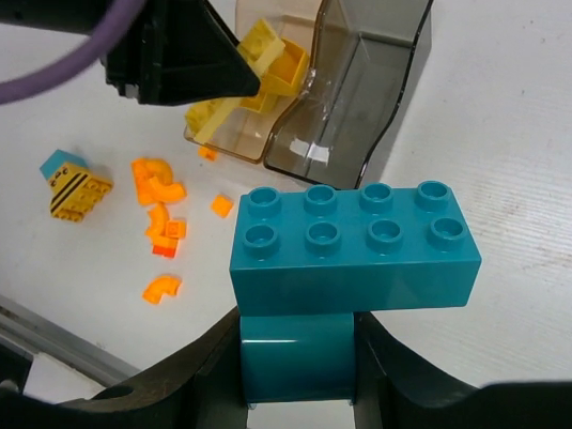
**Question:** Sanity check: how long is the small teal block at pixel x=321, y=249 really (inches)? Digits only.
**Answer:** 2.6

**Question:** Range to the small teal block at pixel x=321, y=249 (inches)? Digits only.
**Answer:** 4.3

